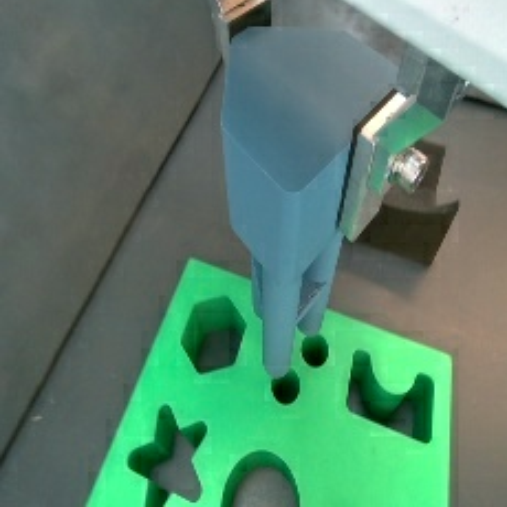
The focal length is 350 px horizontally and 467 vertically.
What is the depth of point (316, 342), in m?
0.29
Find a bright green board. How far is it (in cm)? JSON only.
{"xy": [236, 419], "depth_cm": 25.2}
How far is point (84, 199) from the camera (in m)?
0.36
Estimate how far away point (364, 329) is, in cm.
28.2
